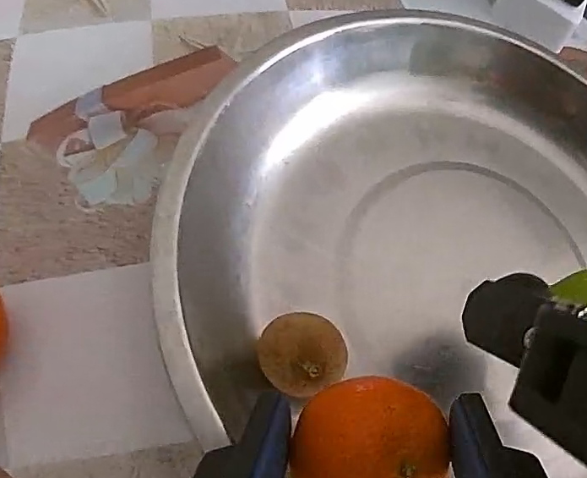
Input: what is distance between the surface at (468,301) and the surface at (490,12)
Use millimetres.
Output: about 213 mm
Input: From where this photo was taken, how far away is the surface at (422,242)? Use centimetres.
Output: about 19.3 cm
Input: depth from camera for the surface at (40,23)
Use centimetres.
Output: about 21.4 cm
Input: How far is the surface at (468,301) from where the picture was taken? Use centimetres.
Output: about 14.5 cm
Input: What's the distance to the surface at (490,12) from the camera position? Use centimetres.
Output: about 27.5 cm
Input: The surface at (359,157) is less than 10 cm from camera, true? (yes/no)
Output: no
